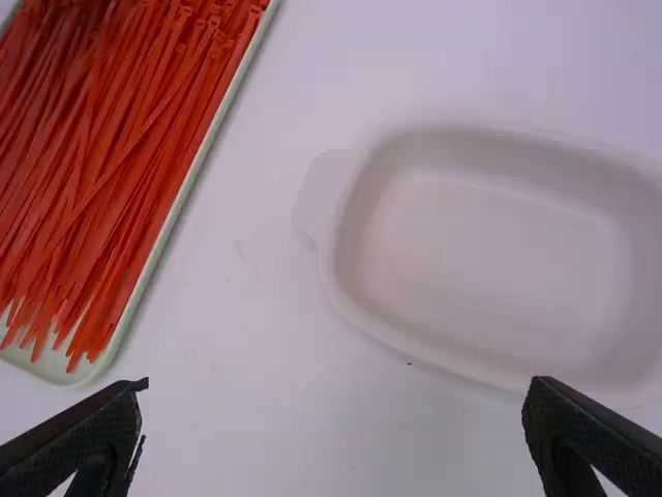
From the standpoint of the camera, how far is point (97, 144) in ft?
1.05

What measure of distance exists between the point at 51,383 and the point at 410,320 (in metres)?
0.25

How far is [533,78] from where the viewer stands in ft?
0.95

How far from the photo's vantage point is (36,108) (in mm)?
347

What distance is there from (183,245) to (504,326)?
0.23m

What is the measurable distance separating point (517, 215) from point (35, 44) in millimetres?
437

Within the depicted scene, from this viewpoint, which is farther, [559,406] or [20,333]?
[20,333]

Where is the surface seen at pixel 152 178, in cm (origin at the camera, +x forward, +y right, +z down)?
(30.9, -13.7, -5.7)

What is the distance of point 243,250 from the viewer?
0.29m

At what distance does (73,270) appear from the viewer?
0.30m

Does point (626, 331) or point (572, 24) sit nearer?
point (626, 331)

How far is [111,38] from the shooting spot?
34.6cm

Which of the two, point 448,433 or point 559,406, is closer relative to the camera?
point 559,406

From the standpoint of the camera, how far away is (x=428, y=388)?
244mm

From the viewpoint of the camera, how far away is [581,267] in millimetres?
244

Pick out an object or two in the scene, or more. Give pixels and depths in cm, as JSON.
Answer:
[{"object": "dish", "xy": [486, 260], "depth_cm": 25.6}]

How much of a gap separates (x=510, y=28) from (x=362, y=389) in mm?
284

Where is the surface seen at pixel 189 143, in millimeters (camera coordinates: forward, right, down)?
(313, -110, -85)
